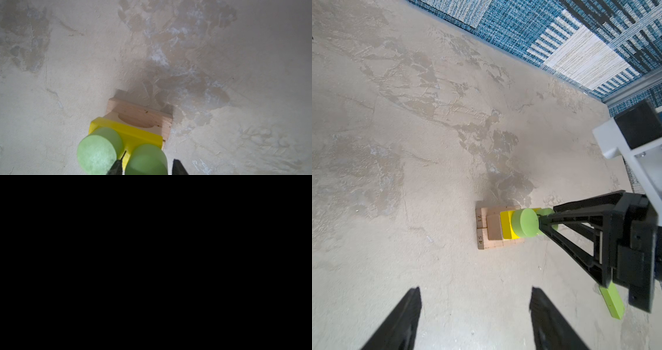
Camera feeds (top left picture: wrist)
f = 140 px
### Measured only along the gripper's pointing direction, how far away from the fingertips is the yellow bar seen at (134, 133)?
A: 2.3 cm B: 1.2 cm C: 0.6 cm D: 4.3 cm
A: 2.3 cm

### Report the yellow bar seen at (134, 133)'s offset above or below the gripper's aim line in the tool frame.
Up: 1.0 cm

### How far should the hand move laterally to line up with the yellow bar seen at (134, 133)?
Left: 0.9 cm

